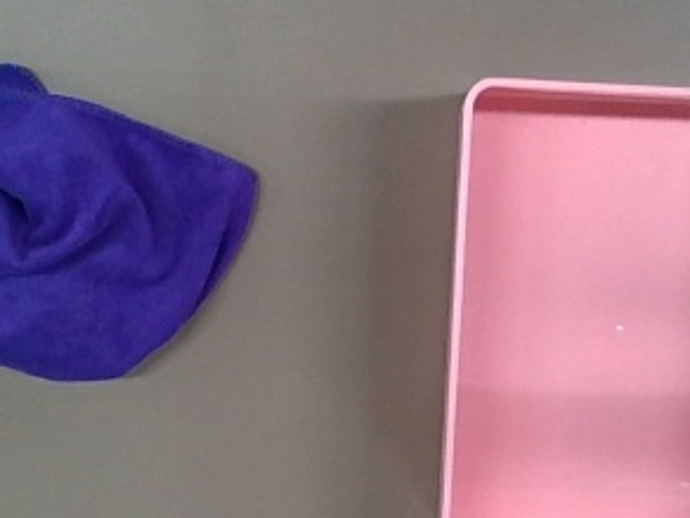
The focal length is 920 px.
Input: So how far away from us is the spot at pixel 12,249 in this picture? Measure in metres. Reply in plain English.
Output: Measured from the camera, the spot at pixel 12,249 is 0.547 m away.
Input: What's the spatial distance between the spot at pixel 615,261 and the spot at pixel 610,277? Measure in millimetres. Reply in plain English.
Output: The distance from the spot at pixel 615,261 to the spot at pixel 610,277 is 11 mm.
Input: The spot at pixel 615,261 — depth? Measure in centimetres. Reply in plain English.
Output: The distance between the lens and the spot at pixel 615,261 is 58.6 cm.
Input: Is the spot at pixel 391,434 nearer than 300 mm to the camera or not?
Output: No.
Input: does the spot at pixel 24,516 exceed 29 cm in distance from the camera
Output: Yes.
